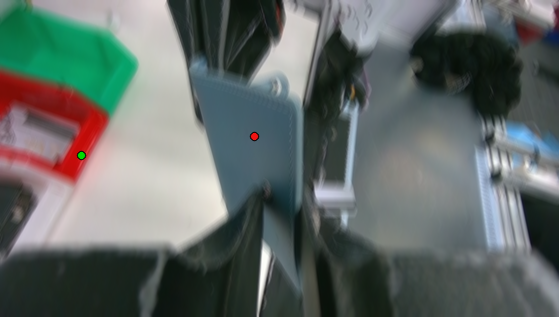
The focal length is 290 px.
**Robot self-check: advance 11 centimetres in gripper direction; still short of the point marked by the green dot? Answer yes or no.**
Yes

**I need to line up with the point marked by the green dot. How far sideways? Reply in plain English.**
The lateral shift required before the jaws line up with the point marked by the green dot is 29.9 centimetres to the left.

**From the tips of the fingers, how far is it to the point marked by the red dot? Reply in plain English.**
The distance from the fingertips to the point marked by the red dot is 3.7 centimetres.

